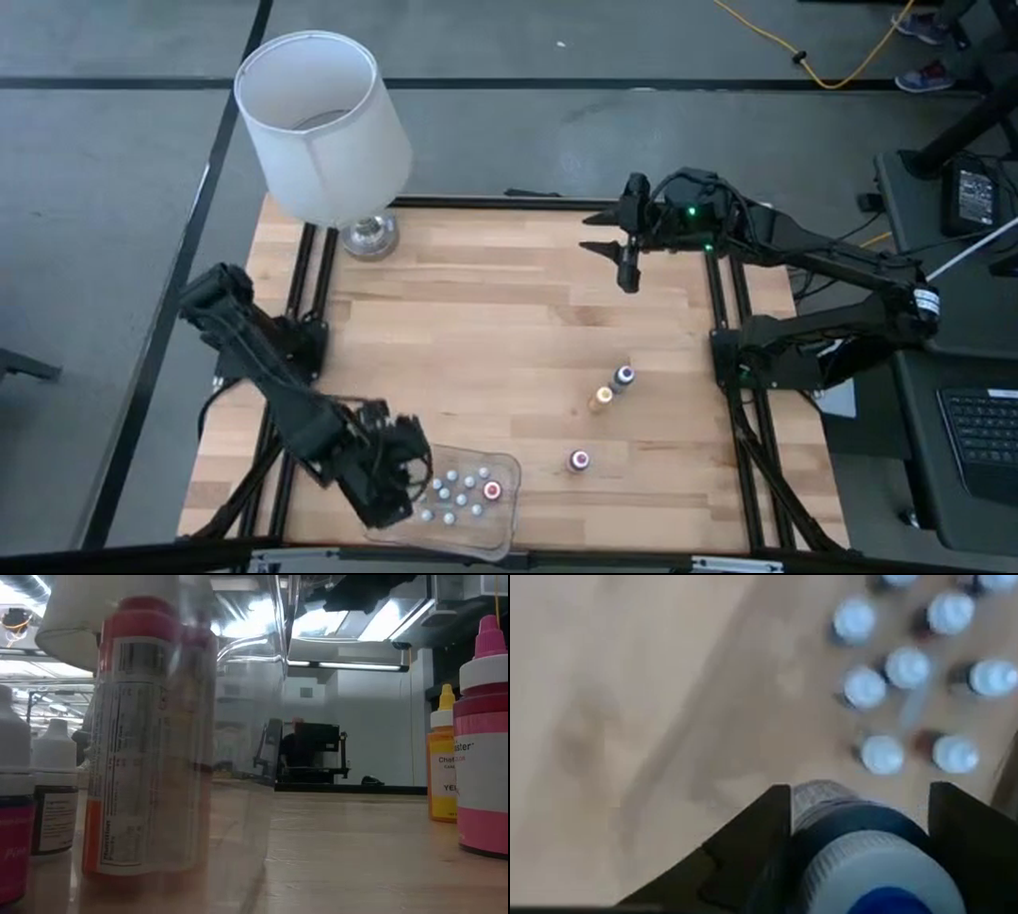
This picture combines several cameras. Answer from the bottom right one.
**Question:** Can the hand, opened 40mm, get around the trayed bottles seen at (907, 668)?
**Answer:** Yes.

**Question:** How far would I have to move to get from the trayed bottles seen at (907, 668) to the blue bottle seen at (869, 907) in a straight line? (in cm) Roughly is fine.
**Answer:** 20cm.

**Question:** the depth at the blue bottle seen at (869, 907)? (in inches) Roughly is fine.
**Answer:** 3in.

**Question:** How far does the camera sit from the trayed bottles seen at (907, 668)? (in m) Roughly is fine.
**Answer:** 0.26m.

